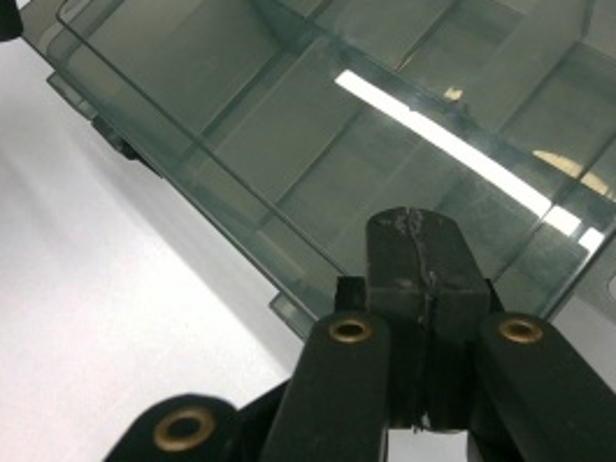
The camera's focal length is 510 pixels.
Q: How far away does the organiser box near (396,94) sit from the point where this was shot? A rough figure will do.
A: 0.14 m
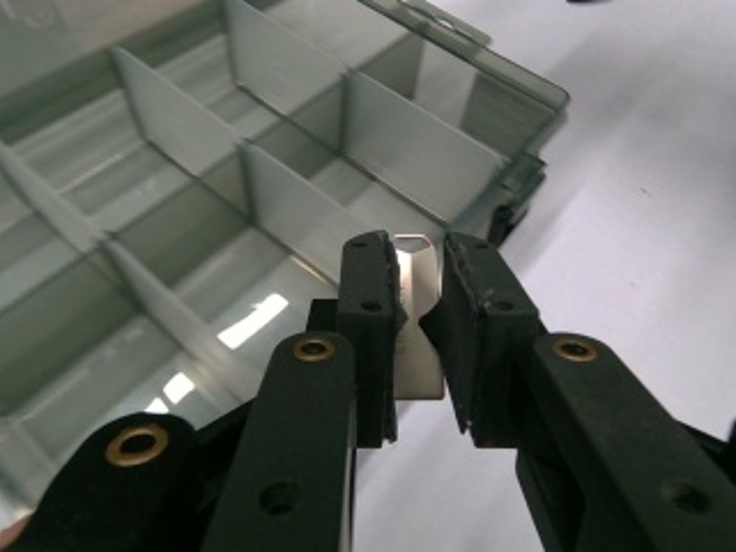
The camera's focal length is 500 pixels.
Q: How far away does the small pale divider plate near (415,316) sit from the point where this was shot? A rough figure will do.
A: 0.10 m
